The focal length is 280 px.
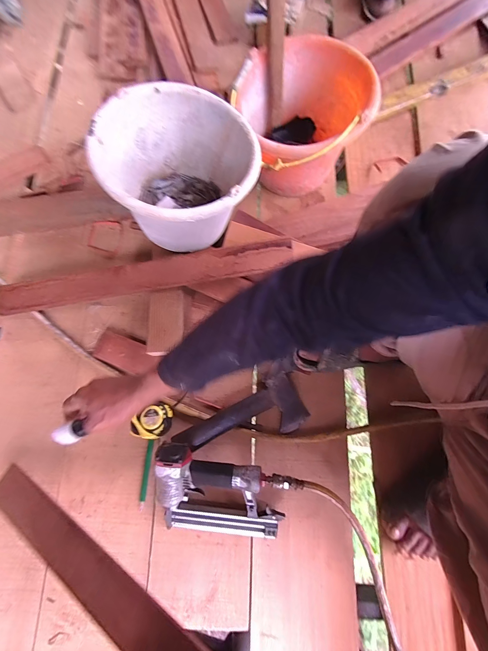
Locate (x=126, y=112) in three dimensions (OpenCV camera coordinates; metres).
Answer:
(-0.210, -0.381, 0.506)

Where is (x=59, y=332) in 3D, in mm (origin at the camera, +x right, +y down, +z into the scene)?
(-414, 16, 635)

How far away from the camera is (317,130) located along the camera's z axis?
0.718m

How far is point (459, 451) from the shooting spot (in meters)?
0.388

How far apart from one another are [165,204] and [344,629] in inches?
35.13

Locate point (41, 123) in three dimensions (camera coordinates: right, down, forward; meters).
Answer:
(-0.571, -0.567, 0.796)

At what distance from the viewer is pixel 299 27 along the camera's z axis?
77.0cm

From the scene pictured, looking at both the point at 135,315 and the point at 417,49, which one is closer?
the point at 135,315

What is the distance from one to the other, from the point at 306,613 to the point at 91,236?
919 millimetres

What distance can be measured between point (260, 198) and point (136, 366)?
51.1 centimetres

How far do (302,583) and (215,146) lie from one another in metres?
0.880

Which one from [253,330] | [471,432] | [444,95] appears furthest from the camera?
[444,95]

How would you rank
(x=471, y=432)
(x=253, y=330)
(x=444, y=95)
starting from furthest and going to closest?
(x=444, y=95), (x=471, y=432), (x=253, y=330)

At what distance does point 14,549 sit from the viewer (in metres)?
0.554

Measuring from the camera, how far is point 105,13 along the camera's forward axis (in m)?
0.864

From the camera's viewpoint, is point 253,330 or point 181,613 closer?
point 253,330

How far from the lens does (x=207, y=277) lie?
22.70 inches

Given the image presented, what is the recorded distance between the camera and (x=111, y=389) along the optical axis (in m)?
0.381

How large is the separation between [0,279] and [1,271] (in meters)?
0.062

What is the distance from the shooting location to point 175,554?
0.543 metres

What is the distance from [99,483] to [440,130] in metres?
1.198

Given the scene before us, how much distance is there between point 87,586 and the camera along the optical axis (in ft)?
1.347

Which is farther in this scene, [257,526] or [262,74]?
[262,74]
